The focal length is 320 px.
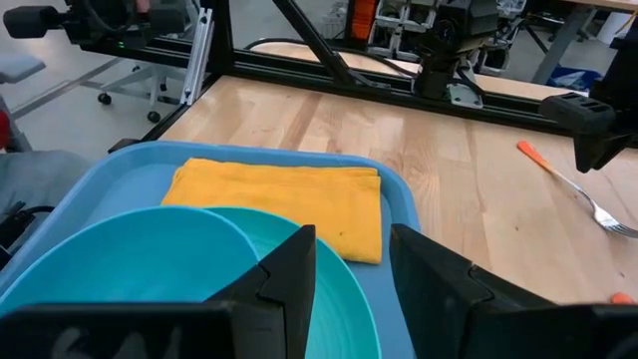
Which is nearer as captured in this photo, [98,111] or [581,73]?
[98,111]

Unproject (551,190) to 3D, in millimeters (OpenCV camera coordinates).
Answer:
(295, 12, 408)

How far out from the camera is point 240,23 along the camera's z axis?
2.830 meters

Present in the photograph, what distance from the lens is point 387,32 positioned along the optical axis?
2.051 m

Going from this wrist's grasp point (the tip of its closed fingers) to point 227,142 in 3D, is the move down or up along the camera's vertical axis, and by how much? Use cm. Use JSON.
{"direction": "up", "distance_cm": 7.1}

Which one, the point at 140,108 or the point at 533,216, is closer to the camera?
the point at 533,216

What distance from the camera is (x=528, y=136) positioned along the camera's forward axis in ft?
1.622

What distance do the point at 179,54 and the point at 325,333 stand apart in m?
0.548

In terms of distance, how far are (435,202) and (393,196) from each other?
0.055m

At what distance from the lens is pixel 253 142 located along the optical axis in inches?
17.28

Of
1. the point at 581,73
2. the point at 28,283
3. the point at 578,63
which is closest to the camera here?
the point at 28,283

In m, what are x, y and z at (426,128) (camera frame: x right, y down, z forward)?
(0.161, -0.081, 0.493)

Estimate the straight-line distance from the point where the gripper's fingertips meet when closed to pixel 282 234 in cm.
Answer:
19.6

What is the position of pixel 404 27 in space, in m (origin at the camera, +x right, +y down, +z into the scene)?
(0.502, -0.928, 1.932)

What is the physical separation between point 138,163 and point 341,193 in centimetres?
24.3

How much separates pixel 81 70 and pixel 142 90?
517 mm

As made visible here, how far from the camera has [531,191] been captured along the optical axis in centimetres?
40.5

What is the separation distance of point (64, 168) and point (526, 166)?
1.976 ft

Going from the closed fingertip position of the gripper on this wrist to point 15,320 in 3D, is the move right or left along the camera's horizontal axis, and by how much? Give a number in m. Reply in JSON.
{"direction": "left", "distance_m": 0.044}

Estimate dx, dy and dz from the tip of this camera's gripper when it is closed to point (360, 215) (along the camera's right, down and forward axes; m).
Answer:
(0.030, 0.018, 0.228)

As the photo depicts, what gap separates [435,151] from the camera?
0.453 m

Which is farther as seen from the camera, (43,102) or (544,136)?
(43,102)

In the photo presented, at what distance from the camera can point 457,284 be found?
0.212 feet

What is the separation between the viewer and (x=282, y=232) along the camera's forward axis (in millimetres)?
297

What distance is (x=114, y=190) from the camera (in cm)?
35.2

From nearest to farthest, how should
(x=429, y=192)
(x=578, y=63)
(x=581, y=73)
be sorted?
(x=429, y=192)
(x=581, y=73)
(x=578, y=63)

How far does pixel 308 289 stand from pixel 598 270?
0.378 meters
